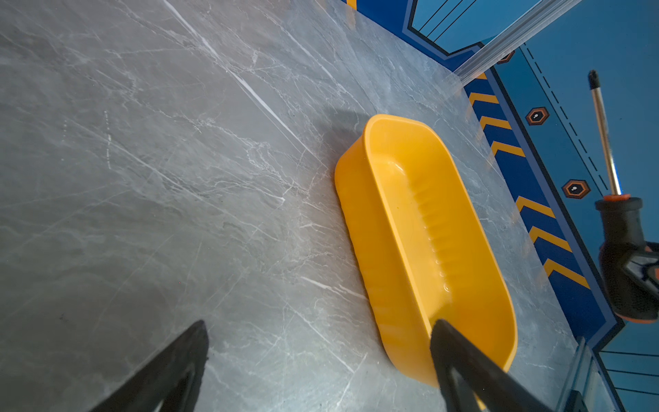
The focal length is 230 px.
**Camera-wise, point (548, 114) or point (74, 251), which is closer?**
Point (74, 251).

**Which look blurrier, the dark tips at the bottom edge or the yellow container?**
The dark tips at the bottom edge look blurrier.

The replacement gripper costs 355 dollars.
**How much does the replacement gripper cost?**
The replacement gripper costs 355 dollars.

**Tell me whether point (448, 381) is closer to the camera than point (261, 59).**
Yes.

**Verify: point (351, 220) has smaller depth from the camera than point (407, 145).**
Yes.

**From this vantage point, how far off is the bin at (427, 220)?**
319 mm.

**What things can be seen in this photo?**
A yellow bin on a grey marbled surface, a screwdriver, dark gripper tips and a blue patterned backdrop are in view.

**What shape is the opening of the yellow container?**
It is a long rectangle with rounded corners.

